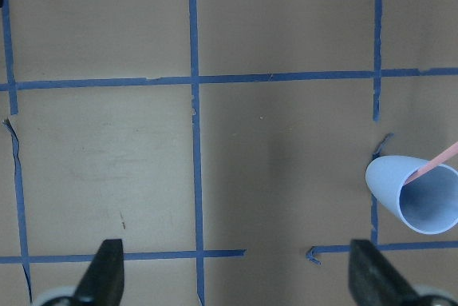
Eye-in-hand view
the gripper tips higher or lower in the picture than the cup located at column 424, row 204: lower
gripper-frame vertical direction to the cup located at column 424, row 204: down
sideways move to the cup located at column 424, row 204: 25.2 cm right
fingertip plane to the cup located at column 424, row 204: 28.2 cm
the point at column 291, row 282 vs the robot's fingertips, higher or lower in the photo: lower
